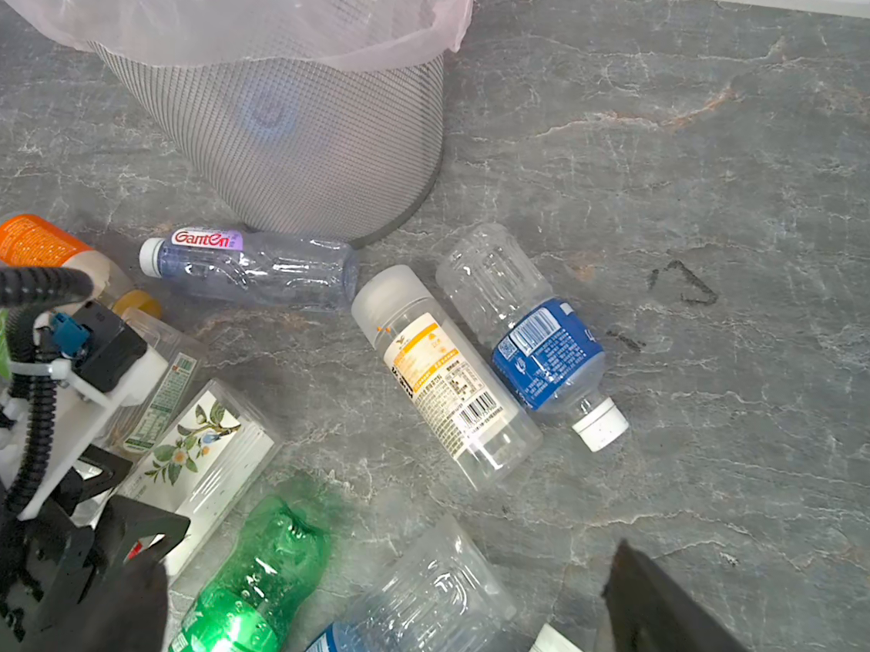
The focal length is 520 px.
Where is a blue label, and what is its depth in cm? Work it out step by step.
Location: (550, 345)
Endpoints: (509, 382), (580, 320)
Size in pixels = √((580 − 509)² + (382 − 320)²) = 94 px
Actual size ≈ 6.1 cm
Depth = focal length × actual size ÷ size in pixels = 520 × 6.1 ÷ 94 = 33.7 cm
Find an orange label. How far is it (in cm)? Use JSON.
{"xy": [26, 242], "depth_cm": 43.7}
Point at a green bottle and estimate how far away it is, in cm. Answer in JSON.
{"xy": [232, 631], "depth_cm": 30.6}
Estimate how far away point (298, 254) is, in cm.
40.6
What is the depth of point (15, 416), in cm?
23.1
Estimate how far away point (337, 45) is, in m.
0.262
